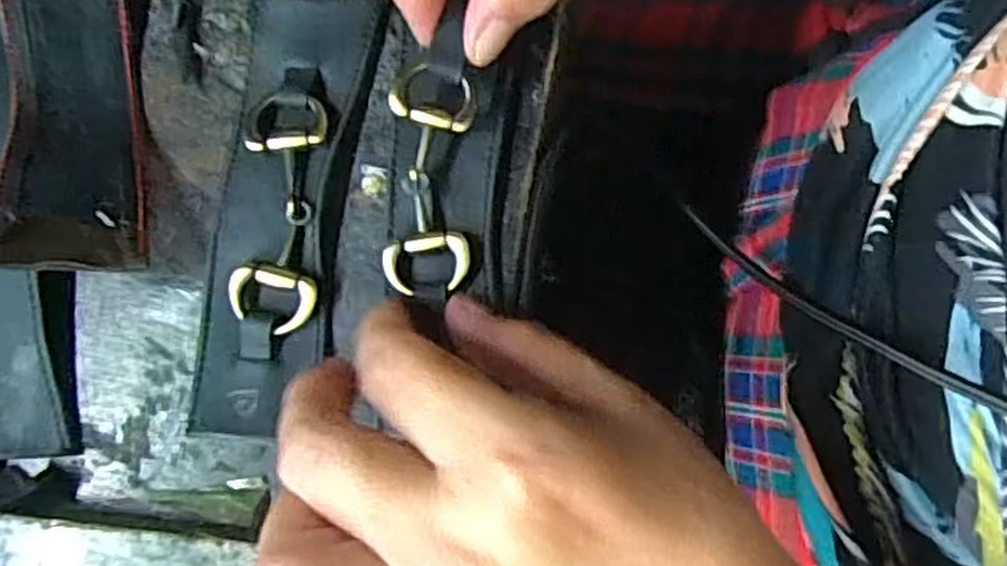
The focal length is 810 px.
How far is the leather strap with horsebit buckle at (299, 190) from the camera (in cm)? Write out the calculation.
Endpoints: (323, 0), (247, 439)
Actual size ≈ 13.8 cm
Size in pixels = sqrt((323 - 247)^2 + (439 - 0)^2) = 446 px
Distance from the camera = focal length * actual size / size in pixels = 810 * 13.8 / 446 = 25.1 cm
